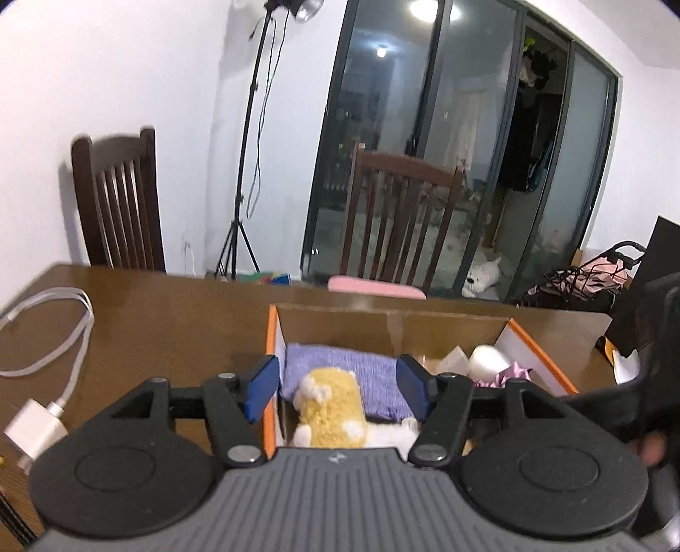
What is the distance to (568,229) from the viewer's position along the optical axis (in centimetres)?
213.7

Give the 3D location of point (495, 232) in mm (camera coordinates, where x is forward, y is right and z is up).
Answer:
(2754, 1510, 489)

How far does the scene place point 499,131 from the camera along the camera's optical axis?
1749mm

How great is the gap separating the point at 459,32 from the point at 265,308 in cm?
207.0

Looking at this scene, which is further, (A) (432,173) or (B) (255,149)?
(B) (255,149)

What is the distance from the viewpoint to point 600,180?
1870 mm

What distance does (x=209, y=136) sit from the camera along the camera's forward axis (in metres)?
1.460

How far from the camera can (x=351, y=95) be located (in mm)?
1609

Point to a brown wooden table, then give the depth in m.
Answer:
(170,323), 0.382 m

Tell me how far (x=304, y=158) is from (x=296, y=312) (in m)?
1.488

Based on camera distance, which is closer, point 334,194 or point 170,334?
point 170,334

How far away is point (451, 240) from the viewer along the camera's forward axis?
2152mm

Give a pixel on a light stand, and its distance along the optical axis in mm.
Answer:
(244, 140), 1374 mm

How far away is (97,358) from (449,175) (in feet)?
3.723

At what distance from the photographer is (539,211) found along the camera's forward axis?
2054 millimetres

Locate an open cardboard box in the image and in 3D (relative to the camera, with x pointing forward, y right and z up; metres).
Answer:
(391, 323), at (0.379, 0.065, -0.048)

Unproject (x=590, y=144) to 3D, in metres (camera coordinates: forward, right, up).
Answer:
(1.775, 2.047, 1.127)

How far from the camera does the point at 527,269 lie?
2304 millimetres

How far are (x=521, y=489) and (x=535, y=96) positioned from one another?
3216mm

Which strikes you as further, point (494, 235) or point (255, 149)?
point (494, 235)

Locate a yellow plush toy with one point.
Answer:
(332,411)
